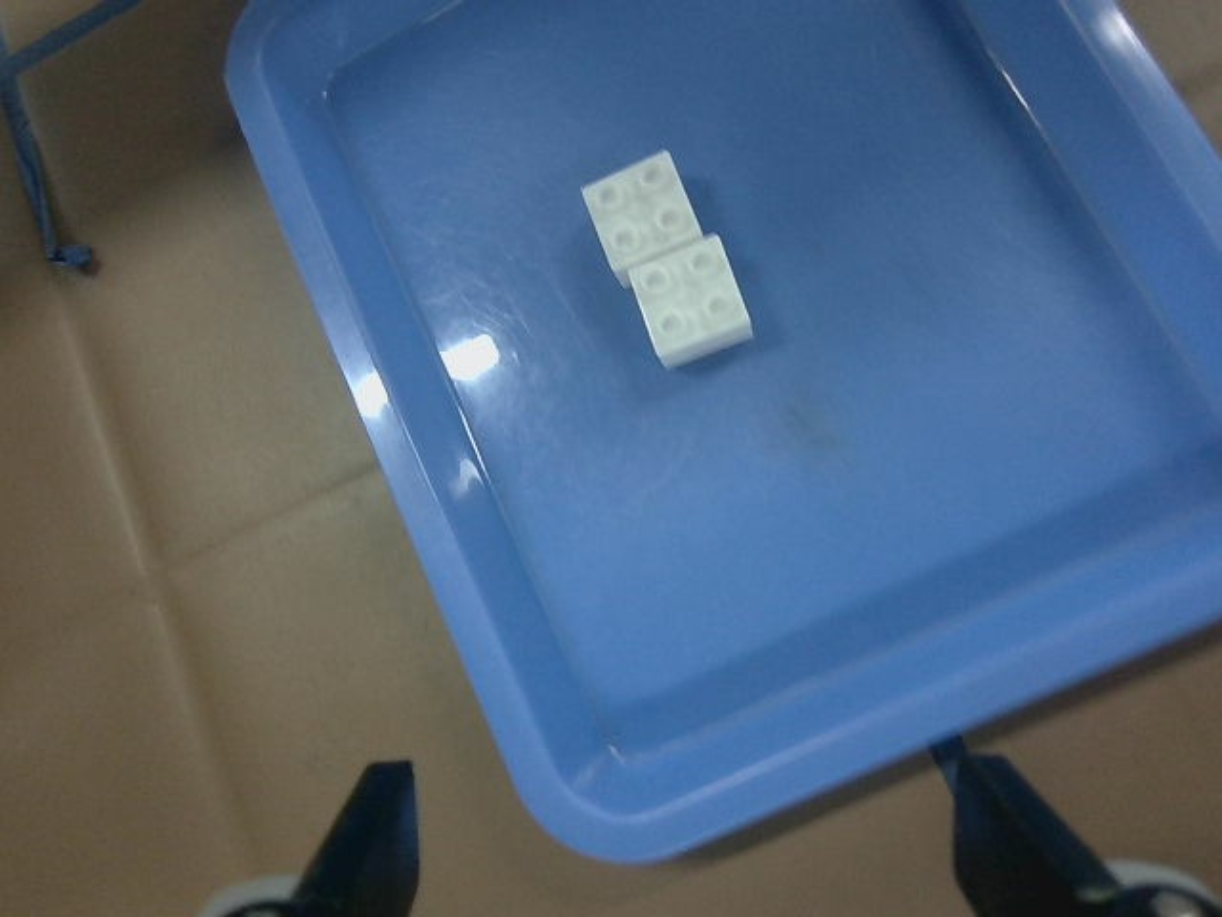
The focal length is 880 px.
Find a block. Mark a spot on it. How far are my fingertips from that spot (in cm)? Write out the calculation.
Where the fingertips would meet: at (682, 784), depth ~ 16.0 cm
Block: at (642, 214), depth ~ 29.1 cm
Ahead = object depth - fingertip depth = 29.1 - 16.0 = 13.1 cm
Right of the fingertips ~ -0.4 cm
Down from the fingertips ~ -13.9 cm
Straight-line distance = sqrt(ahead**2 + right**2 + down**2) = sqrt(13.1**2 + (-0.4)**2 + (-13.9)**2) = 19.1 cm
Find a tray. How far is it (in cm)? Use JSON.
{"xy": [760, 568], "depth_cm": 28.8}
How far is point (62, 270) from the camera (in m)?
0.360
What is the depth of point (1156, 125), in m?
0.254
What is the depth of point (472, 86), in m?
0.331
